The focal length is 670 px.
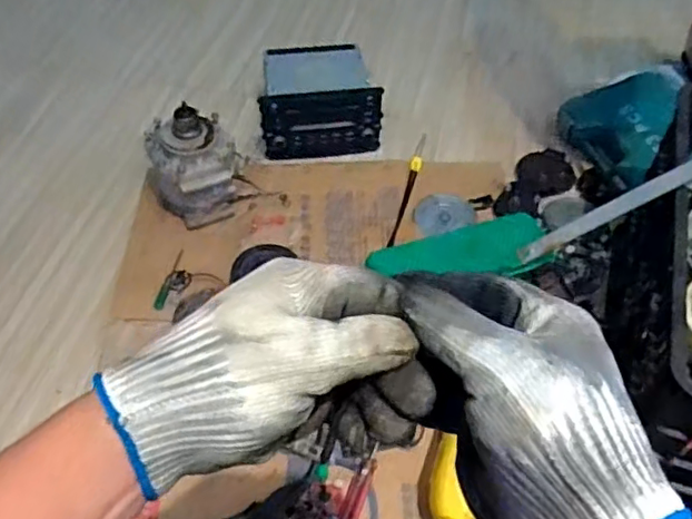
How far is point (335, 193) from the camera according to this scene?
116.3cm

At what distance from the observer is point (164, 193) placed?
3.603 feet

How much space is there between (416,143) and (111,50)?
753 millimetres

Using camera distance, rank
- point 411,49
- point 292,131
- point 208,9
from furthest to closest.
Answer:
point 208,9
point 411,49
point 292,131

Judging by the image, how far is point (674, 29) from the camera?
1562 millimetres

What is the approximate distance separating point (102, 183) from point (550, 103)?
862 millimetres

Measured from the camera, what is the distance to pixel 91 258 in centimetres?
107.6

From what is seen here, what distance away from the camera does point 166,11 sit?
1637mm

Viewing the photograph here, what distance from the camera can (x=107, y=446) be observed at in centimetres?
26.2

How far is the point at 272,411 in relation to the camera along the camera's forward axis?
0.865 feet

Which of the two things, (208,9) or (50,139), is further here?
(208,9)

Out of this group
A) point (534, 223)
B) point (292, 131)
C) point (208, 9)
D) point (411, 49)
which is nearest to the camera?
point (534, 223)

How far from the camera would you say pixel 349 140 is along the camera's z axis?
3.916 ft

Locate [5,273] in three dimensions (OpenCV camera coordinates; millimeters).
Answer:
(-542, 22, 1060)

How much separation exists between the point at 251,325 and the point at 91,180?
40.32 inches

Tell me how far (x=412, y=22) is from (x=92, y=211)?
84.5cm

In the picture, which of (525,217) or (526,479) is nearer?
(526,479)

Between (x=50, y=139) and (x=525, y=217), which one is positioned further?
(x=50, y=139)

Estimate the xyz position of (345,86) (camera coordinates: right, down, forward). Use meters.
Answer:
(-0.001, -0.300, 1.157)

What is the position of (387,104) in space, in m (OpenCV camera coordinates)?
(0.083, -0.310, 1.330)

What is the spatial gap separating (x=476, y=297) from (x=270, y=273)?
0.312ft

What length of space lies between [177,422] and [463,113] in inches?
45.40

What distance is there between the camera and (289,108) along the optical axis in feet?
3.81
